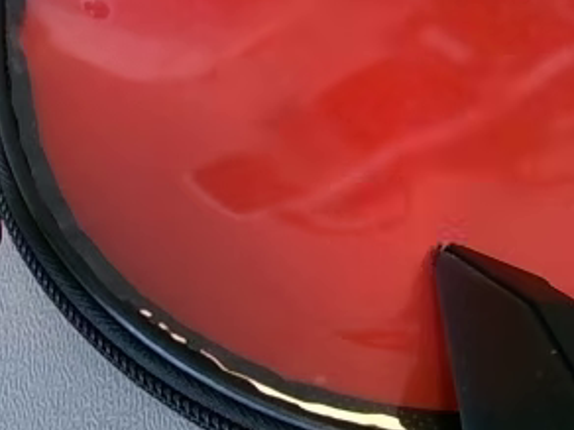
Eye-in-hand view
**Question:** how far away is the spot at pixel (287,161) from the camera in this shot
(in inches) Digits only.
**Answer:** 5.8

**Question:** Tell me the distance from the viewpoint to the spot at pixel (415,177). (in inches) Digits only.
**Answer:** 5.9

**Question:** How far away does the spot at pixel (457,421) sit from the point where this was shot (inches)? Digits only.
**Answer:** 5.1

**Question:** Tell me the distance from the camera to the spot at pixel (36,57). (in inches) Digits only.
**Answer:** 5.7

**Question:** Give me the range from the camera to the spot at pixel (246,146). (in inches) Digits only.
**Answer:** 5.8

**Question:** Could you estimate how far the spot at pixel (380,291) is from the camera (inches)? Digits only.
**Answer:** 5.5

**Question:** What depth does the camera see the spot at pixel (22,226) at (inches)? Digits only.
**Answer:** 5.2

